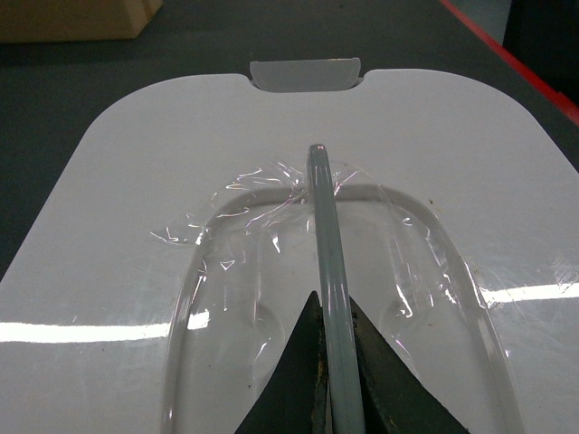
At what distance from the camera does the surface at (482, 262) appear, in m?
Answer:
The depth is 0.127 m.
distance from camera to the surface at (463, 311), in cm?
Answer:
The depth is 11.6 cm.
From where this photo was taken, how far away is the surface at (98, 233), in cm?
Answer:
Close to 13.8 cm.
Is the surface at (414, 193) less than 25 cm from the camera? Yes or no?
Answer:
Yes
